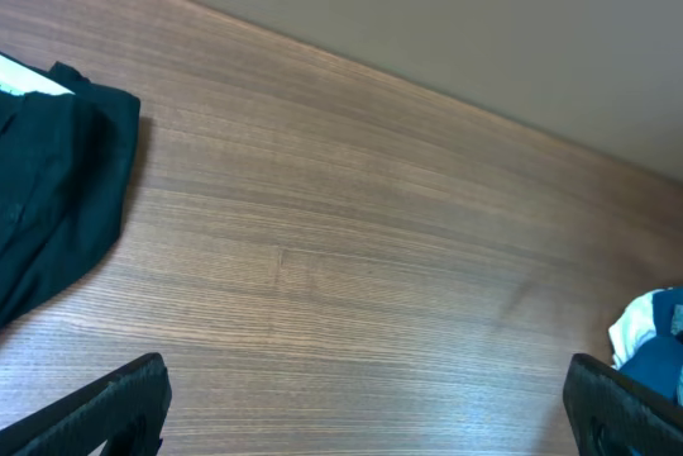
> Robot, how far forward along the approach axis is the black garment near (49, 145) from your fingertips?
Around 23.5 centimeters.
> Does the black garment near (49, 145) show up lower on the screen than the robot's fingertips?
No.
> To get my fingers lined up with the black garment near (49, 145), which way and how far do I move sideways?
Left 24.4 centimeters.
